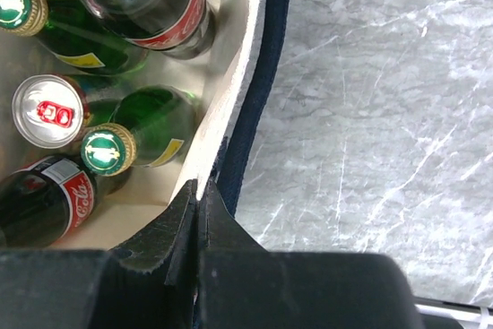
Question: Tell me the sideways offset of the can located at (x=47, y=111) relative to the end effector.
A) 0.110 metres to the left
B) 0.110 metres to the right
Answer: A) 0.110 metres to the left

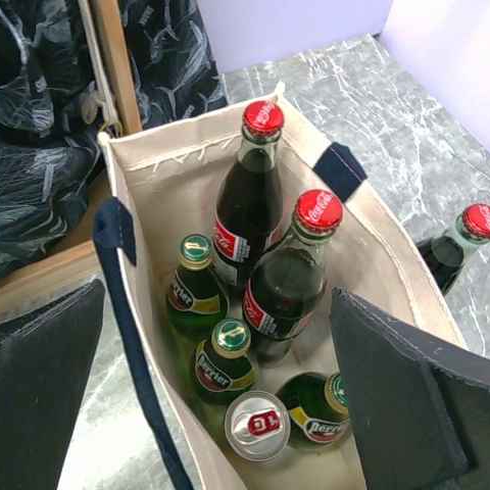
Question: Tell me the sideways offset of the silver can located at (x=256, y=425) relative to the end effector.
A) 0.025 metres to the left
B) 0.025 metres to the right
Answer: B) 0.025 metres to the right

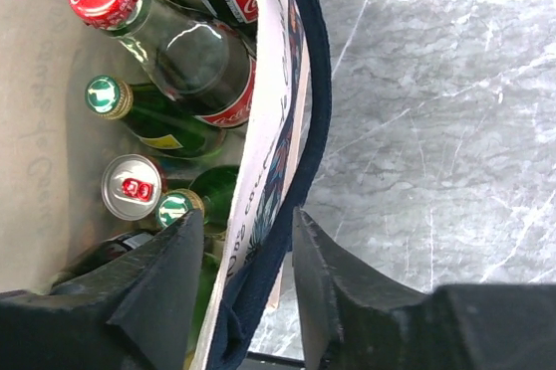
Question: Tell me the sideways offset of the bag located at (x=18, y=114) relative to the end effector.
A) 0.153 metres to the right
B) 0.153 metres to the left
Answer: B) 0.153 metres to the left

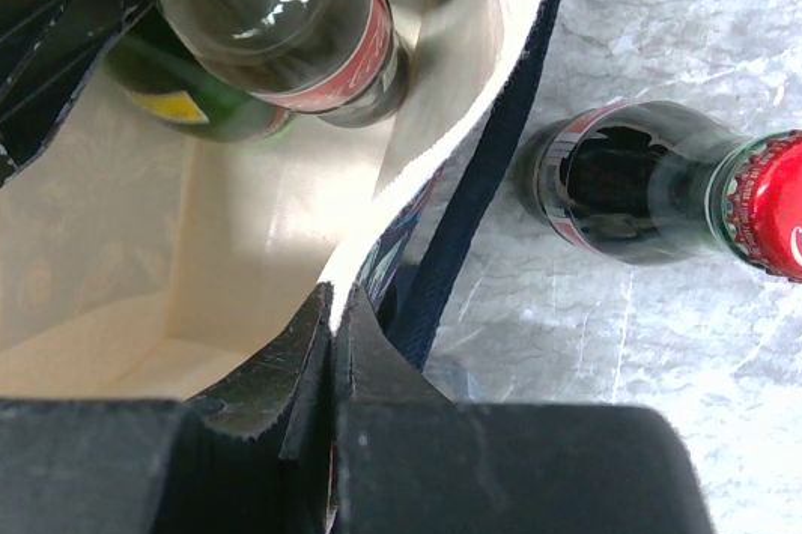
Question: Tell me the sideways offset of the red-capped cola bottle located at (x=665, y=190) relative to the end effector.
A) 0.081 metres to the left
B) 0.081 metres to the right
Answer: B) 0.081 metres to the right

